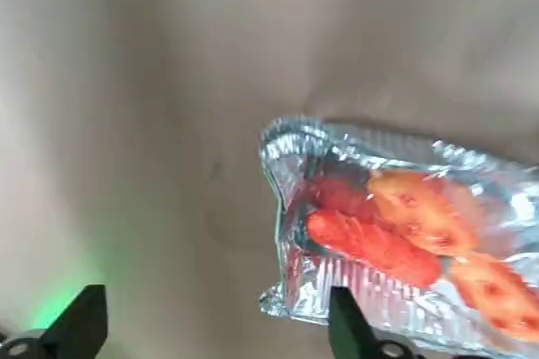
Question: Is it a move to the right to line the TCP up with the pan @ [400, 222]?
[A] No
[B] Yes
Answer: [B] Yes

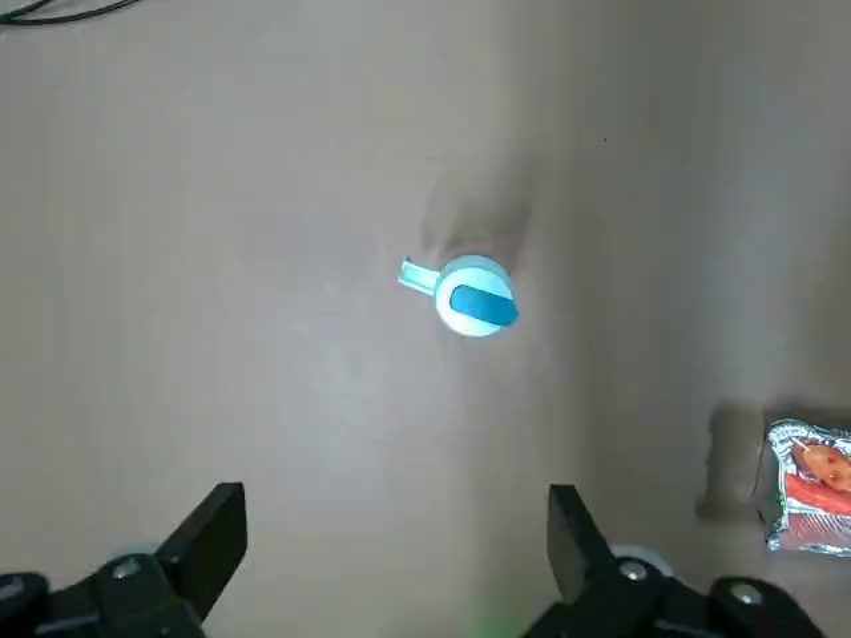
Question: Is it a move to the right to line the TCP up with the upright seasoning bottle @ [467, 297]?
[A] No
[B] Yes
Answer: [B] Yes

